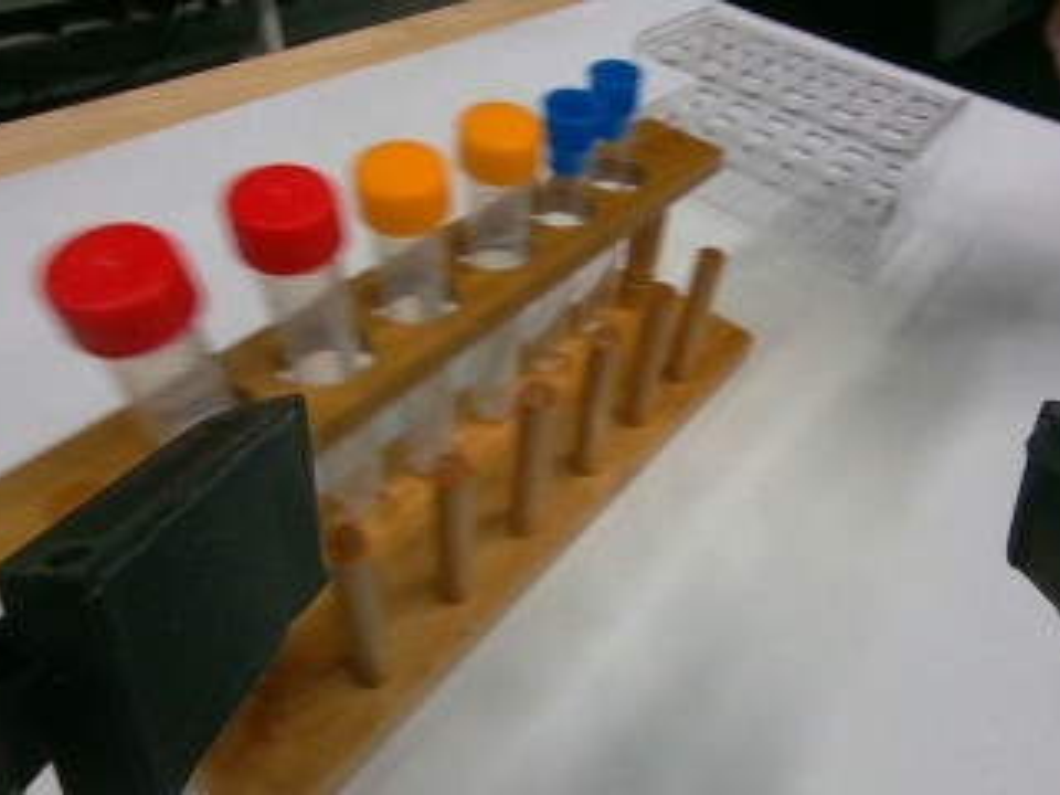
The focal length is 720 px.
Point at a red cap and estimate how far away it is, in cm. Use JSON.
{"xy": [120, 289], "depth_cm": 11.2}
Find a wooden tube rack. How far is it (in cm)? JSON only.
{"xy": [309, 723], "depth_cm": 17.6}
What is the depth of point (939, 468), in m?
0.28
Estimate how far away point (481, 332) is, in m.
0.19
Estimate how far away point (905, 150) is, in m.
0.31
